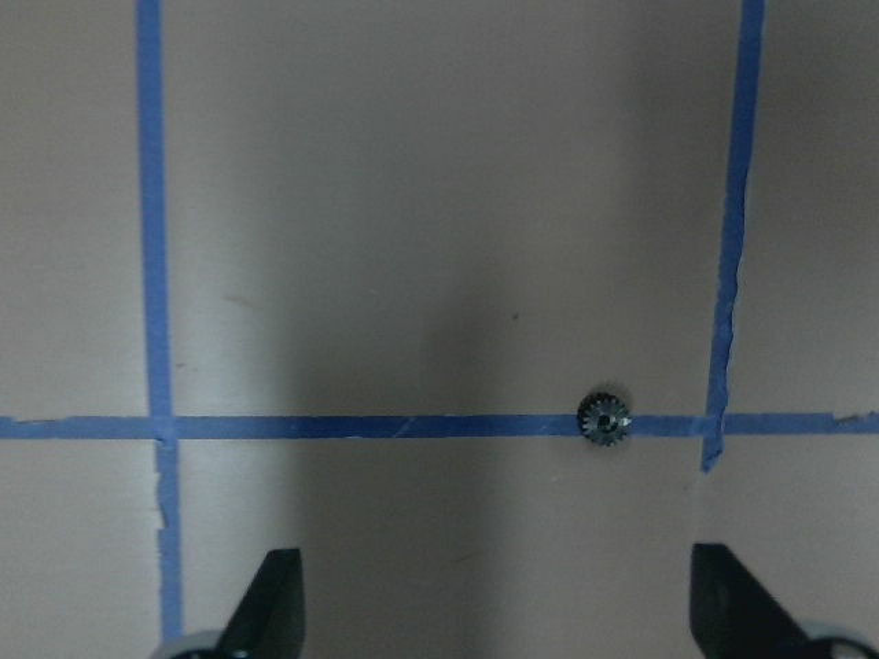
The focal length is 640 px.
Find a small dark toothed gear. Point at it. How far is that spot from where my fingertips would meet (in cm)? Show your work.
Where the fingertips would meet: pixel (492, 560), depth ≈ 16.0 cm
Small dark toothed gear: pixel (602, 415), depth ≈ 28.4 cm
Forward = object depth - fingertip depth = 28.4 - 16.0 = 12.4 cm
Right of the fingertips ≈ 5.8 cm
Down from the fingertips ≈ -2.0 cm
Distance = √(forward² + right² + down²) = √(12.4² + 5.8² + (-2.0)²) = 13.8 cm
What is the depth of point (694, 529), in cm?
29.6
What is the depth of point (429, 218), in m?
0.27
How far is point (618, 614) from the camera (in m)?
0.30
